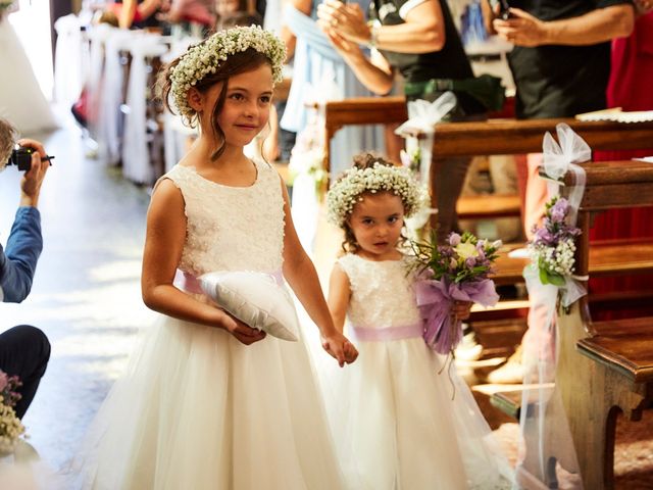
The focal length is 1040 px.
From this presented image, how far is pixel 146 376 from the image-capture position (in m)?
2.68

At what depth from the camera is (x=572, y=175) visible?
3221mm

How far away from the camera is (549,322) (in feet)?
11.2

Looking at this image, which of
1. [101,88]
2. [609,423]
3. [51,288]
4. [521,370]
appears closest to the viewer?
[609,423]

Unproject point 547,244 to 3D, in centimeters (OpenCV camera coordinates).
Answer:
(71, 0, 331)

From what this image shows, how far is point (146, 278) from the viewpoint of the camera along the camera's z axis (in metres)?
2.56

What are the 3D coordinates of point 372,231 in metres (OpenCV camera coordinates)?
(0.15, -0.04, 3.26)

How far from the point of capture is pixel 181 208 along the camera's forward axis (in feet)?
8.55

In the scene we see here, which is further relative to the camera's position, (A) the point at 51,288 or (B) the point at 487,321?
(A) the point at 51,288

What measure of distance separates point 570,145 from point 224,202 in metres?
1.25

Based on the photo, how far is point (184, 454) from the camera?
254 cm

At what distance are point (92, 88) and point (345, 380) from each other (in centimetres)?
724

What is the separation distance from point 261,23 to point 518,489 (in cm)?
469

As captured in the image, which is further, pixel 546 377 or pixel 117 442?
pixel 546 377

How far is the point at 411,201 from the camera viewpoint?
10.9 ft

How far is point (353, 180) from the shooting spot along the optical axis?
128 inches

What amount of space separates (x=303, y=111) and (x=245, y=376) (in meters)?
2.97

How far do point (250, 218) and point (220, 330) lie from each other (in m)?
0.30

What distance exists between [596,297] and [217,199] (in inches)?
103

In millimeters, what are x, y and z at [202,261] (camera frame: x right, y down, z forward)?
(-316, 43, 2639)

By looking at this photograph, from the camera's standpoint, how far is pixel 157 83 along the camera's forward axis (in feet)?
9.30

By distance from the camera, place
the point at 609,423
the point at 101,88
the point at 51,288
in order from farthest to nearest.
the point at 101,88 > the point at 51,288 > the point at 609,423
